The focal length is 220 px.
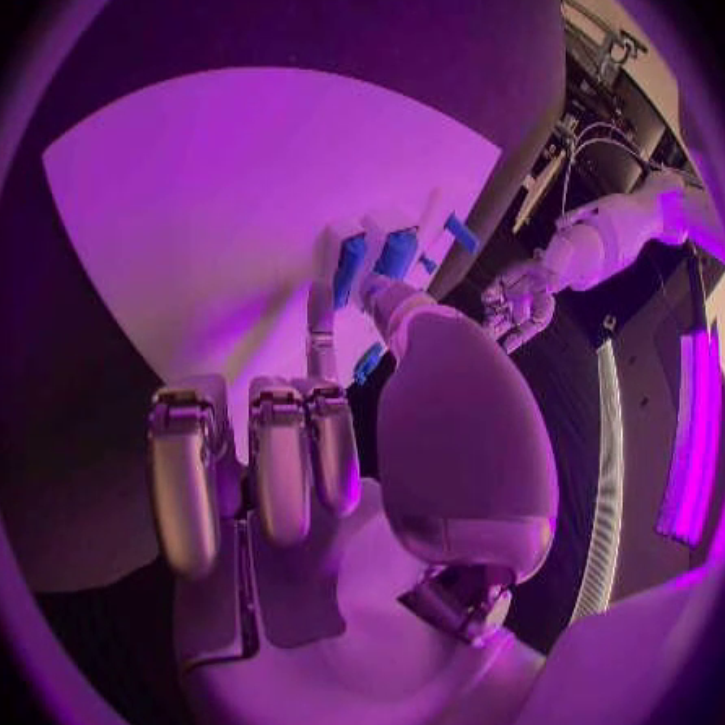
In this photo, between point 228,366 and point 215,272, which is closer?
point 215,272

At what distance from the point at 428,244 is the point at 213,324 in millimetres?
239

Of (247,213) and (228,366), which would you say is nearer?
(247,213)

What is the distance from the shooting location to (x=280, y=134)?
2.59 inches

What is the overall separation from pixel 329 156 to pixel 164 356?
11.8 cm

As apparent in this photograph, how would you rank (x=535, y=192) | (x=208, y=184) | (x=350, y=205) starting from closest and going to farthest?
(x=208, y=184) → (x=350, y=205) → (x=535, y=192)

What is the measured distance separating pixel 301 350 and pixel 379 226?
4.45 inches

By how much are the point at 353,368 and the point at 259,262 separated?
278 millimetres

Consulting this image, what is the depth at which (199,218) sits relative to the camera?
0.211 ft

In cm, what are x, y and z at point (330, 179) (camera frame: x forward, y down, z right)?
(10.0, -7.8, -1.7)

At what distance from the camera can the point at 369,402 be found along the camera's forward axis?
46.2cm

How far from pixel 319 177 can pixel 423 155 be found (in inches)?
3.66

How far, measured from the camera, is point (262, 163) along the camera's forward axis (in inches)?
2.74

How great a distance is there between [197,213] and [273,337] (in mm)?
96

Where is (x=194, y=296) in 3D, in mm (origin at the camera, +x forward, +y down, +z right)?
(84, -25, -80)

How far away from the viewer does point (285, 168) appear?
0.257ft

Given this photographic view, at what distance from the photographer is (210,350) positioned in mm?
112

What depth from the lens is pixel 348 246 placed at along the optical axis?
121mm

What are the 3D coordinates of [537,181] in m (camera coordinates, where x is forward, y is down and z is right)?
(0.944, -0.918, 1.124)

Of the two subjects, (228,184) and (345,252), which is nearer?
(228,184)

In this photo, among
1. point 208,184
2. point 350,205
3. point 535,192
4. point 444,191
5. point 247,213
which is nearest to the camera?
point 208,184

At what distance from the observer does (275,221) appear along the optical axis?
9.4cm

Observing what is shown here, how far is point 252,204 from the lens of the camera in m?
0.079
